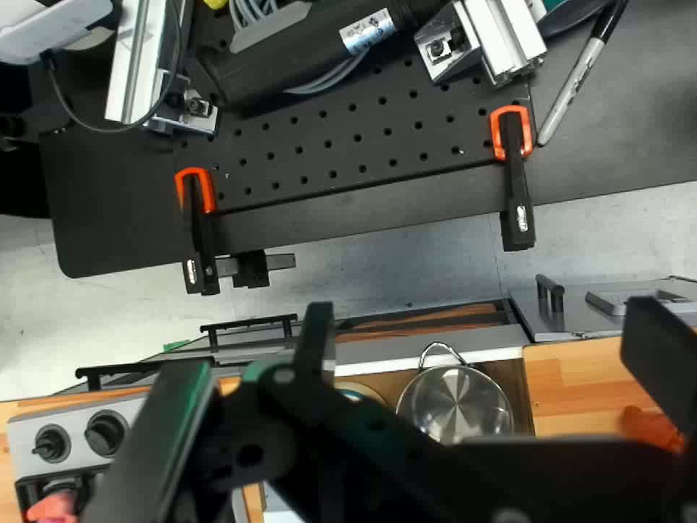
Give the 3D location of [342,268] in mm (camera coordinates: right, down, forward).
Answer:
(-13, 16, 1226)

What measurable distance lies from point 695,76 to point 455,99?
0.591 ft

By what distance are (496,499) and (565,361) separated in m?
0.532

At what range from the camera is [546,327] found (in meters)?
0.610

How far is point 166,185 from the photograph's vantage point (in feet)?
1.652

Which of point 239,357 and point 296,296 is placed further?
point 296,296

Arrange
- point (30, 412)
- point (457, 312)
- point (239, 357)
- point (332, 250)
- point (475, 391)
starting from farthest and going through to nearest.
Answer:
point (332, 250) > point (457, 312) > point (239, 357) > point (30, 412) > point (475, 391)

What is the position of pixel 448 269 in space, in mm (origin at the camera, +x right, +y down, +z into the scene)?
(221, 17, 1164)

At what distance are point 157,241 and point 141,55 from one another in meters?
0.162

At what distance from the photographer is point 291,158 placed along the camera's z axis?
46.4cm

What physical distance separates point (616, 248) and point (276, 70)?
902 millimetres

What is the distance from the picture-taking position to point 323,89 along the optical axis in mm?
453

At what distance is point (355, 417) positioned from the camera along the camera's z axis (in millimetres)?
94

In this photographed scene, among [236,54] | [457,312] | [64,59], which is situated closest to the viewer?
[236,54]

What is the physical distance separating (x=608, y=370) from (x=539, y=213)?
0.625m

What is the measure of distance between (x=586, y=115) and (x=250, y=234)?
0.301 m

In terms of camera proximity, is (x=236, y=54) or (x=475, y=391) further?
(x=475, y=391)

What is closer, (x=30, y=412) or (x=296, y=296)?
(x=30, y=412)

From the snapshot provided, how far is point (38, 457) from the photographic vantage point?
2.314 ft

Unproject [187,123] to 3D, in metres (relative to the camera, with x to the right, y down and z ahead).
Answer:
(-0.136, -0.117, 0.466)

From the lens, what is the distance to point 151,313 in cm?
135.0

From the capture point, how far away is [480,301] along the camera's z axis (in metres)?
1.140

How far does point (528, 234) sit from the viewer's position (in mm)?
396
